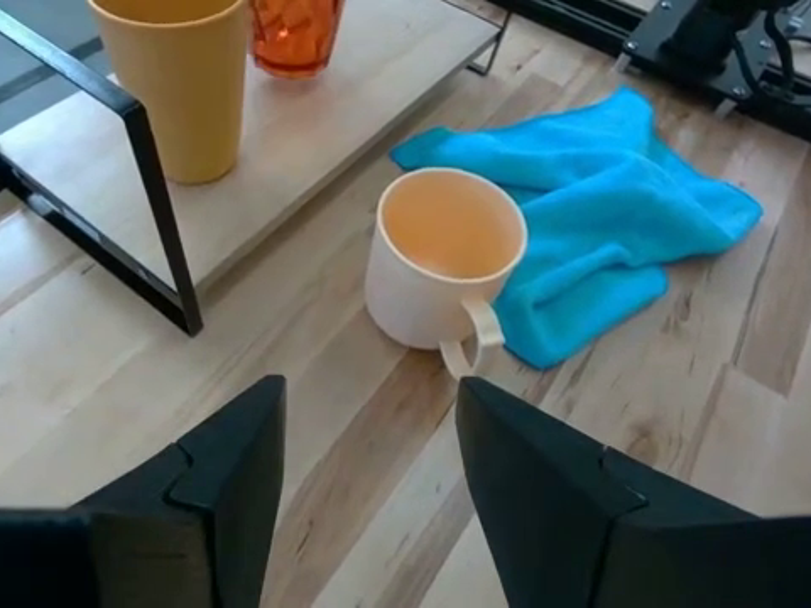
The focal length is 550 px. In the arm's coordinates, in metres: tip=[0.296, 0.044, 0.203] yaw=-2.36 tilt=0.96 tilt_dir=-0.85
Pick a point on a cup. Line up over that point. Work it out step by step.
Cup: pixel (450, 238)
Spot straight below the gripper: (322, 581)
Gap right in the picture ≈ 0.082 m
Gap up in the picture ≈ 0.202 m
Picture right, in the arm's axes = (cos(yaw), sin(yaw)) = (cos(-2.36), sin(-2.36)) = (-0.710, -0.704)
Picture up, in the arm's axes = (-sin(yaw), cos(yaw)) = (0.704, -0.710)
Move = gap right × picture right + gap up × picture up = 0.082 × (-0.710, -0.704) + 0.202 × (0.704, -0.710) = (0.084, -0.201) m
New position = tip + move = (0.296, 0.044) + (0.084, -0.201) = (0.380, -0.157) m
Distance to move = √(0.084² + (-0.201)²) = 0.218 m
Lined up already (within 0.02 m)? 0.218 ≥ 0.02, so no
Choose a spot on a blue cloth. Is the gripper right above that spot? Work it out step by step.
Blue cloth: pixel (625, 213)
Spot straight below the gripper: (322, 581)
Gap right in the picture ≈ 0.227 m
Gap up in the picture ≈ 0.247 m
Picture right, in the arm's axes = (cos(yaw), sin(yaw)) = (cos(-2.36), sin(-2.36)) = (-0.710, -0.704)
Picture up, in the arm's axes = (-sin(yaw), cos(yaw)) = (0.704, -0.710)
Move = gap right × picture right + gap up × picture up = 0.227 × (-0.710, -0.704) + 0.247 × (0.704, -0.710) = (0.013, -0.335) m
New position = tip + move = (0.296, 0.044) + (0.013, -0.335) = (0.309, -0.291) m
Distance to move = √(0.013² + (-0.335)²) = 0.335 m
Lined up (within 0.02 m)? 0.335 ≥ 0.02, so no
